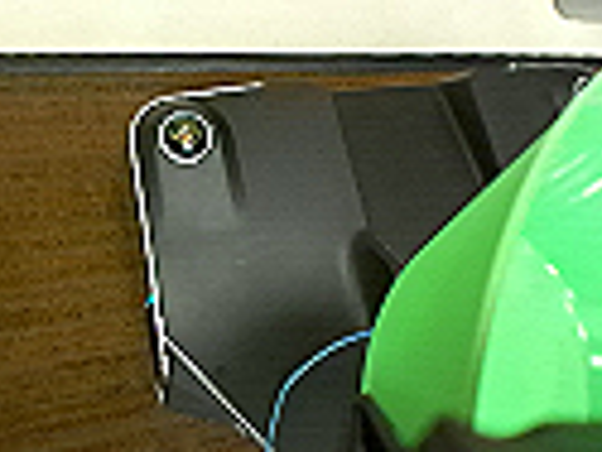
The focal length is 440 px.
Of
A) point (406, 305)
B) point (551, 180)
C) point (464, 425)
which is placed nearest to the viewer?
point (464, 425)

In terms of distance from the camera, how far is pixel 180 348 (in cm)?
39.3

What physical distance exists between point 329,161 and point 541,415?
347mm

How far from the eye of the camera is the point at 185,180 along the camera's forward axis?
44.2cm

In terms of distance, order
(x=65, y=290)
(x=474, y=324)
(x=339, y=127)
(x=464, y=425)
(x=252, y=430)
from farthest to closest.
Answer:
1. (x=65, y=290)
2. (x=339, y=127)
3. (x=252, y=430)
4. (x=474, y=324)
5. (x=464, y=425)

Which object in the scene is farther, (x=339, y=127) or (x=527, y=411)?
(x=339, y=127)

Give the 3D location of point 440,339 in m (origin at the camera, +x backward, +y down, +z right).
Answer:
(-0.115, 0.030, 0.037)

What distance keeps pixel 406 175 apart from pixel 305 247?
0.572 feet

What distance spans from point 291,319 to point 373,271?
0.100 metres

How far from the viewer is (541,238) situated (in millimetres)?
183

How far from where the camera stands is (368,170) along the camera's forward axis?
527 mm

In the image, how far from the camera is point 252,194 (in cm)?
45.3

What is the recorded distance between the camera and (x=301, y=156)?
0.477 metres

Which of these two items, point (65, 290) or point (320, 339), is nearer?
point (320, 339)

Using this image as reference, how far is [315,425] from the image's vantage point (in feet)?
1.306

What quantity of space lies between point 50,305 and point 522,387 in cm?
62.3

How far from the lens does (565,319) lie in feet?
0.609

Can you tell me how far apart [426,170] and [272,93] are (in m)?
0.211

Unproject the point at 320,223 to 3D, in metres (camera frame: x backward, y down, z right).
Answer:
(-0.458, -0.003, 0.020)

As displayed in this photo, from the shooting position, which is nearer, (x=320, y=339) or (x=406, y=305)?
(x=406, y=305)

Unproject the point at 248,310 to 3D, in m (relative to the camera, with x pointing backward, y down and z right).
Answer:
(-0.416, 0.080, -0.050)

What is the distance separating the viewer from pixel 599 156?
0.548ft

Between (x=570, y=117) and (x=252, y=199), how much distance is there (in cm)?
35.1
